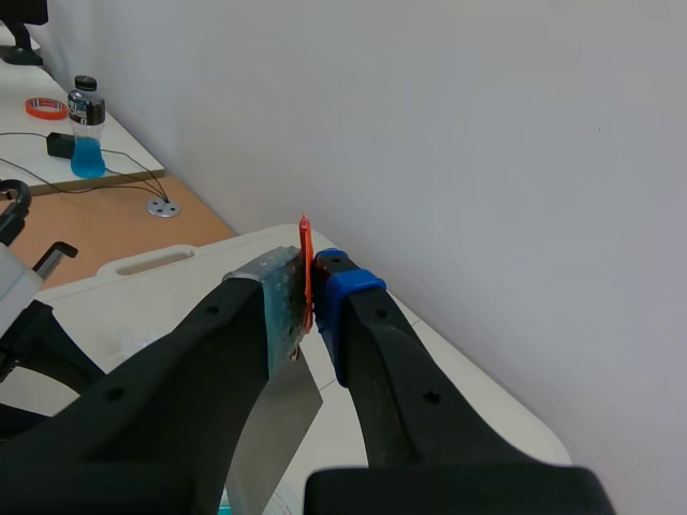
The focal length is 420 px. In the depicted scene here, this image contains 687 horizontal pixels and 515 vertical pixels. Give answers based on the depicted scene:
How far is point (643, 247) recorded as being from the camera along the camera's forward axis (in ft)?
1.648

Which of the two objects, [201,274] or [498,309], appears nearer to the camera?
[201,274]

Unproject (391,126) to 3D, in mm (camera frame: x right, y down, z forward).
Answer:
(66, -206, 669)

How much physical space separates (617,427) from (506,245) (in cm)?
29.7

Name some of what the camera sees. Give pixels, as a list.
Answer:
- plate (273, 428)

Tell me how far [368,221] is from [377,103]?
0.201 meters

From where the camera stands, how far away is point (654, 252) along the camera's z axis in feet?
1.629

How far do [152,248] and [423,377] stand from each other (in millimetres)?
924

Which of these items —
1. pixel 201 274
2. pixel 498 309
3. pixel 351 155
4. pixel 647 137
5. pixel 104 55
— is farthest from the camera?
pixel 104 55

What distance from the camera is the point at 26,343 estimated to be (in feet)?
0.753

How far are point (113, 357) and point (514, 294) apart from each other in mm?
529

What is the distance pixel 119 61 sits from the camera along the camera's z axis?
1115 mm

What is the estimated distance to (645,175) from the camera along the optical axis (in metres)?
0.480

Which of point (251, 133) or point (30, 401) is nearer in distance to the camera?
point (30, 401)

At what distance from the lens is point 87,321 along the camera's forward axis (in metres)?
0.455

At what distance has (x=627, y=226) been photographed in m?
0.507

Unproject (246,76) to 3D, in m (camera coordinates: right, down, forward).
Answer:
(-0.206, -0.357, 0.835)

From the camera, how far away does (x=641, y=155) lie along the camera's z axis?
477mm
